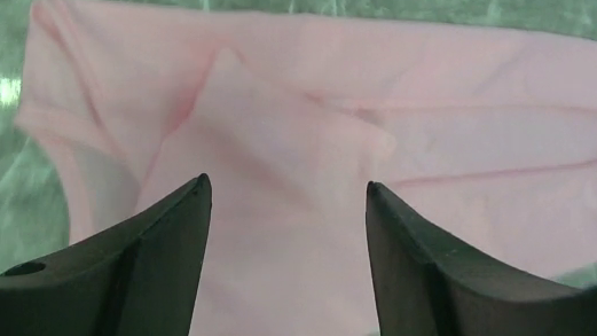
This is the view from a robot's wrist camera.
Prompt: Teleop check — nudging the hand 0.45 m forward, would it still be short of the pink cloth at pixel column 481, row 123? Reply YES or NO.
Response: NO

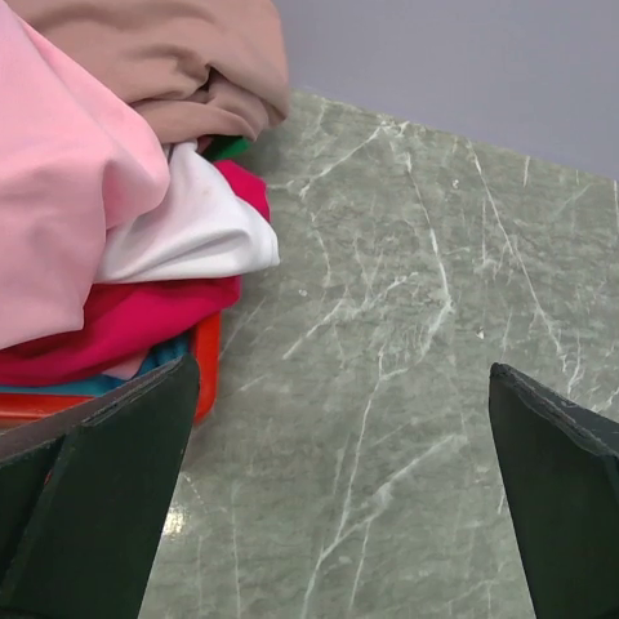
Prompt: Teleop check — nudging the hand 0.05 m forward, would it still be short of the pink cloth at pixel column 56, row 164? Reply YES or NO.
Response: YES

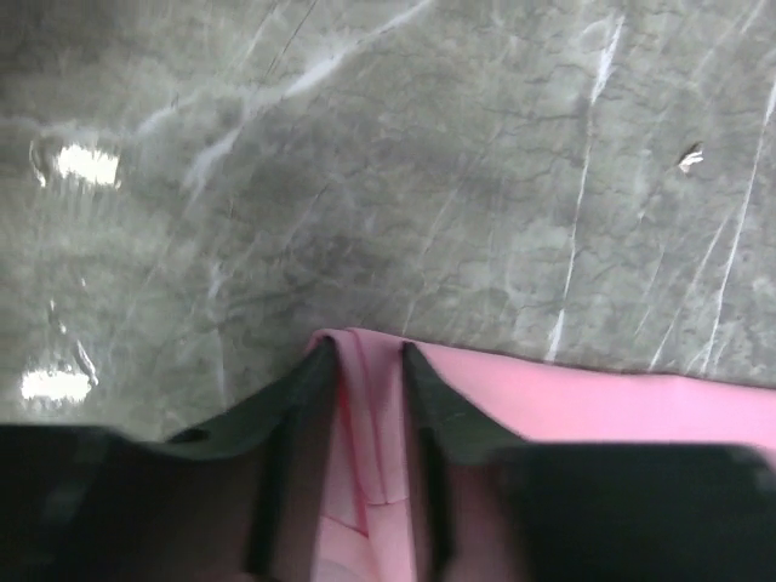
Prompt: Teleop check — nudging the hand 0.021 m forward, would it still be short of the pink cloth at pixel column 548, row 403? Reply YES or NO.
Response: NO

